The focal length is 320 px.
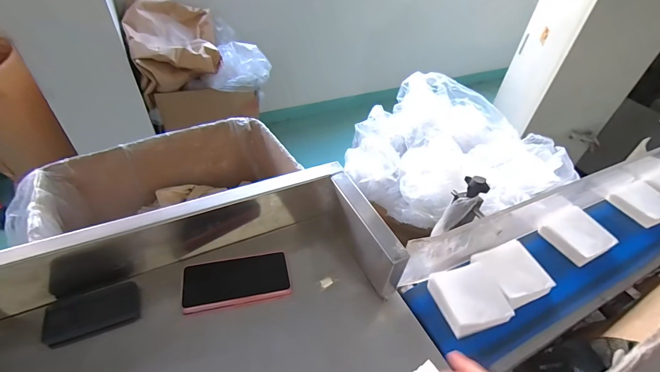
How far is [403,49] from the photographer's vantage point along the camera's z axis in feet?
7.57

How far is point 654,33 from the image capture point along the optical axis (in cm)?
115.9

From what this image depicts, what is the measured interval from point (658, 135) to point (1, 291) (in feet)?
4.93

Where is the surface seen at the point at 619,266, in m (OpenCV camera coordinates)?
(0.540, 0.151, 0.604)

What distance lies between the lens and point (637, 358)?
40.0cm

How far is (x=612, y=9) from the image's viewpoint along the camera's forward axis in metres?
1.18

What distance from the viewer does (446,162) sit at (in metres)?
0.96

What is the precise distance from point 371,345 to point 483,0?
231.1 cm

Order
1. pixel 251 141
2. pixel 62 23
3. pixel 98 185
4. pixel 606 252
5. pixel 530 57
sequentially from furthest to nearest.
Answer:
pixel 530 57 → pixel 62 23 → pixel 251 141 → pixel 98 185 → pixel 606 252

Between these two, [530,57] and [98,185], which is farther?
[530,57]

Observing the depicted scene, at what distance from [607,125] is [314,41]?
169.1 centimetres

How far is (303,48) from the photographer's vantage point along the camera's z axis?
2186mm

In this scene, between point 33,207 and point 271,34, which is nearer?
point 33,207

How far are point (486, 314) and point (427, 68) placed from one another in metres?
2.21

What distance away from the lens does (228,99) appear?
1.61 meters

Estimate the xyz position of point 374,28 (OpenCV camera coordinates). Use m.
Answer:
(0.309, -1.085, 2.240)

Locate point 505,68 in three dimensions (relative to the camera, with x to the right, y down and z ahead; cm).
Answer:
(122.4, -82.2, 226.5)

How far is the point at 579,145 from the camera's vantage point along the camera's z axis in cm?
151.2

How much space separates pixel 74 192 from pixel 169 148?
0.26 m

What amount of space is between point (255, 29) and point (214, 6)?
26.0 cm

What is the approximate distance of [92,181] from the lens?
2.840 feet

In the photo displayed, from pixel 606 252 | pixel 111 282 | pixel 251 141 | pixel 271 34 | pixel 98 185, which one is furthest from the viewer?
pixel 271 34

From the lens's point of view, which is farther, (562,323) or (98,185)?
(98,185)
